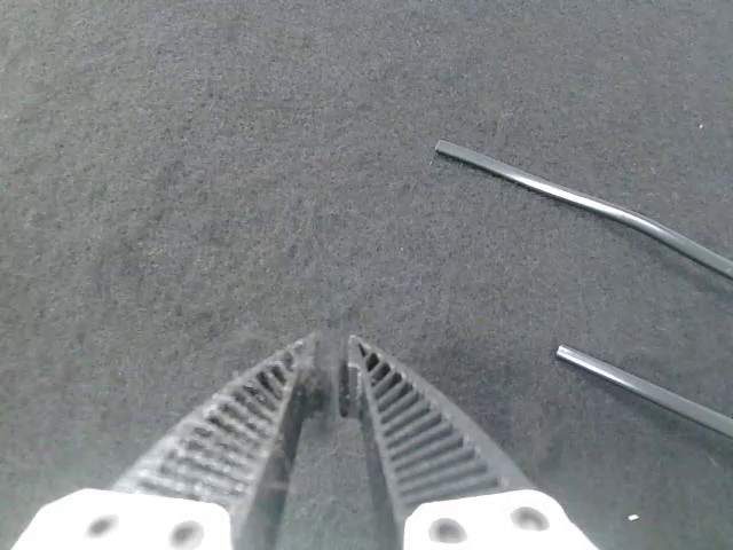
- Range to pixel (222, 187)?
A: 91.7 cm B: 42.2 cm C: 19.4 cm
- C
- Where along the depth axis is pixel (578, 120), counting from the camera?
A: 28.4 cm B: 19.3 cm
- B
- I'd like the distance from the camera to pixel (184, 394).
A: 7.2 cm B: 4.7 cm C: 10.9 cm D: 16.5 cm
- D
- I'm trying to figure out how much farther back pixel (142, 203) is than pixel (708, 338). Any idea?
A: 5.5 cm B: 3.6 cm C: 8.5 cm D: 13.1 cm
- B
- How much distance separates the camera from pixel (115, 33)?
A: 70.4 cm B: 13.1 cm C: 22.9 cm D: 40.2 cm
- C
